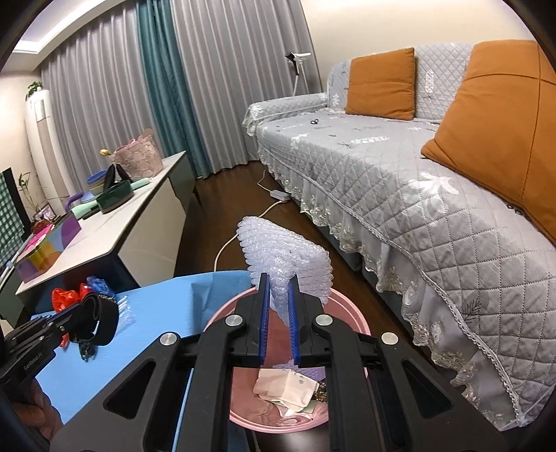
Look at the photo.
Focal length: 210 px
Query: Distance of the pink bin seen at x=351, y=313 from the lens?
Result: 286 millimeters
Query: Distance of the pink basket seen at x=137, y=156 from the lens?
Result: 715 millimeters
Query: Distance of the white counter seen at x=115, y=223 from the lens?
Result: 427 millimeters
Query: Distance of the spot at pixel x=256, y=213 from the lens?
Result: 1188 millimeters
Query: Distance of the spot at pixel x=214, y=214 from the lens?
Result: 1293 millimeters
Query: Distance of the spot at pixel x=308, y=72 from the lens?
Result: 1735 millimeters
